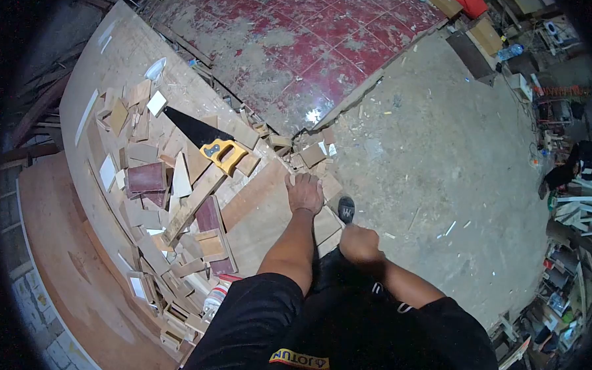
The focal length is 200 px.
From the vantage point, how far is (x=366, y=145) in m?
1.285

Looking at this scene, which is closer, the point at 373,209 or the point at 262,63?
the point at 262,63

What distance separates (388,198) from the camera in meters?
1.326

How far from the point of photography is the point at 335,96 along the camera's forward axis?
1.138 metres

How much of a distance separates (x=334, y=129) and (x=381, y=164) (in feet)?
1.321

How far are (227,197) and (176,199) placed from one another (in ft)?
0.681

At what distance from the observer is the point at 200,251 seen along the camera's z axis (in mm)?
669

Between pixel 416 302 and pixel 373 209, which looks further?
pixel 373 209

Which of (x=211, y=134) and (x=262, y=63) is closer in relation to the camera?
(x=211, y=134)

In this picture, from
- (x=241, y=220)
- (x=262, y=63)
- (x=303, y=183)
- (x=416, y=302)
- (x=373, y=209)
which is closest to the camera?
(x=416, y=302)

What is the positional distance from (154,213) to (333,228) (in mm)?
728

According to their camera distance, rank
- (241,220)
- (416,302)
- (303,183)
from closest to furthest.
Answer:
(416,302)
(303,183)
(241,220)

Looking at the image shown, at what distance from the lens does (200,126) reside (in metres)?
0.634

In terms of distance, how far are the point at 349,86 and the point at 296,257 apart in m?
1.119

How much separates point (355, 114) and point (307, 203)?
0.934 meters

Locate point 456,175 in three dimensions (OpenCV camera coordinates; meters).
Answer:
(1.266, -0.093, 1.244)

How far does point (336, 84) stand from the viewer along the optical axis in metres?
1.115

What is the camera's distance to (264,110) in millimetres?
1204

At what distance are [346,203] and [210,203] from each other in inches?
37.19

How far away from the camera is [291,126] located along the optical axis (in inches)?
47.31

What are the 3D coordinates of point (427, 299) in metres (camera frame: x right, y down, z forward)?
(0.282, 0.246, 0.319)

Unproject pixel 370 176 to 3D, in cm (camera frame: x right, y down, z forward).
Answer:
(50.7, -6.3, 131.6)

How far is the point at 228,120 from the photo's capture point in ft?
2.021
